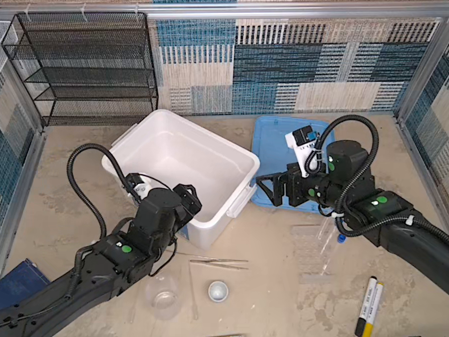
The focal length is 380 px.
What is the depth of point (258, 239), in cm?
96.6
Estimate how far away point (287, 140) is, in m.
0.747
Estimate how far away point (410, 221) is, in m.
0.548
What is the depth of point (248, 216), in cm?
100.8
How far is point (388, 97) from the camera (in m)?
1.250
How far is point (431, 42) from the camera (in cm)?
107.9
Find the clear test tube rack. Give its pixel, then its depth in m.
(316, 262), 0.909 m
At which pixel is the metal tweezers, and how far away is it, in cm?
(222, 262), 91.8 cm
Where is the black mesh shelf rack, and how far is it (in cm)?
(63, 59), 110.6 cm
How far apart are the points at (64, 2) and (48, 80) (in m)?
0.257
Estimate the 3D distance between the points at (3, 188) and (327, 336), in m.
0.911
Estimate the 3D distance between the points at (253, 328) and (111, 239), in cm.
41.5
